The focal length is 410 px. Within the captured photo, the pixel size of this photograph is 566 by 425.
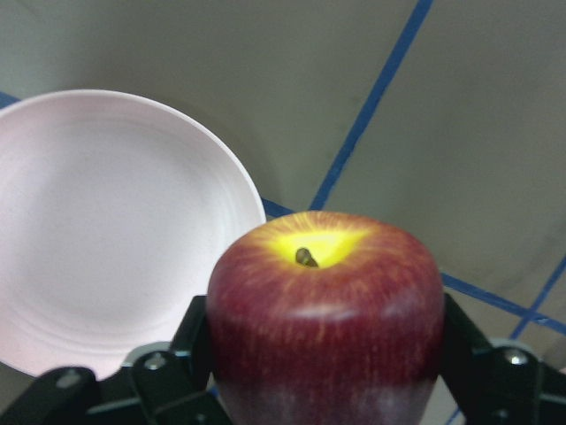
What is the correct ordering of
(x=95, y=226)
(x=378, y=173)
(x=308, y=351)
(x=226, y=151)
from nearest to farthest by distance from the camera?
(x=308, y=351) → (x=226, y=151) → (x=95, y=226) → (x=378, y=173)

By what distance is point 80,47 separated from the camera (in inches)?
9.39

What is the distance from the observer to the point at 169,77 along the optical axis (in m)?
0.253

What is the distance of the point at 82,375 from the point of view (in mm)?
99

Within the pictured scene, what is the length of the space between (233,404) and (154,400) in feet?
0.133

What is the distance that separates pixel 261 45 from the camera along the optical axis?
258 millimetres

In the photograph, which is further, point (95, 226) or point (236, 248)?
point (95, 226)

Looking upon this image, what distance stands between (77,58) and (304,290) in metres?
0.213

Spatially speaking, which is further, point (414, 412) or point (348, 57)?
point (348, 57)

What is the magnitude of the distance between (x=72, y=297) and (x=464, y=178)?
11.68 inches

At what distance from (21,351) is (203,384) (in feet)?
0.679

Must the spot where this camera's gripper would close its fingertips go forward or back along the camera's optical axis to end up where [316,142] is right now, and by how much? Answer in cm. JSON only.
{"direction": "forward", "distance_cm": 12.6}

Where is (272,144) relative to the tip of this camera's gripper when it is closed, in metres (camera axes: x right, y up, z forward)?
(-0.023, 0.083, 0.121)

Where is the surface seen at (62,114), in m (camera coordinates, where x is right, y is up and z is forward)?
(-0.127, 0.054, 0.231)

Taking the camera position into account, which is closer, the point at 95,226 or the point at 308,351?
the point at 308,351

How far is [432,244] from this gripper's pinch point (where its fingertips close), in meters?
0.203

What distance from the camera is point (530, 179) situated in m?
0.332

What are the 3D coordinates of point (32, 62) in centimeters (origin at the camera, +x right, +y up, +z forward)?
(-14.8, 8.5, 23.6)

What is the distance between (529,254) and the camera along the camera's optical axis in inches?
14.10

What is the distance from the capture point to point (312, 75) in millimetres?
270

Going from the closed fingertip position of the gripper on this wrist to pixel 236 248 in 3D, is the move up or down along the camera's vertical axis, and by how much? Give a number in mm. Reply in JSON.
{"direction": "up", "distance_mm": 27}

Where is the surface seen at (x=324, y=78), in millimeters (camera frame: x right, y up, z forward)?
(22, 87, 272)

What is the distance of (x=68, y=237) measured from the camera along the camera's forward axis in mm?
267

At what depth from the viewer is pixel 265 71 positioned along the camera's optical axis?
26.4 cm

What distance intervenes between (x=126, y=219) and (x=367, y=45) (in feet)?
0.638

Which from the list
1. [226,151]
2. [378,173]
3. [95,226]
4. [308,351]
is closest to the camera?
[308,351]

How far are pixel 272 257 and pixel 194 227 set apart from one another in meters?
0.169
